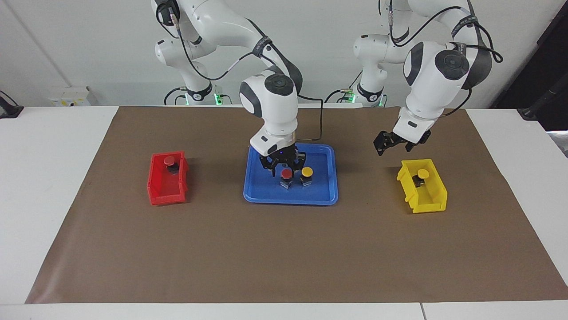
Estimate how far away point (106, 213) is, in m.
0.929
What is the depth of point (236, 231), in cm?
90.1
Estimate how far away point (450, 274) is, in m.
0.835
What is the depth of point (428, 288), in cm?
80.8
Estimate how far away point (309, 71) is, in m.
1.845
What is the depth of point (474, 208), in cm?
96.9
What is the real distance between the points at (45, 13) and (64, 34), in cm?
12.0
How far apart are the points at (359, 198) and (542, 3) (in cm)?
164.3
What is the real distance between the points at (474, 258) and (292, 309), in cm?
59.8
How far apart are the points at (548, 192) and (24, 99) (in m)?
3.005
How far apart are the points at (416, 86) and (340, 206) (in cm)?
49.2
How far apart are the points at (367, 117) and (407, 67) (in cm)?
56.5
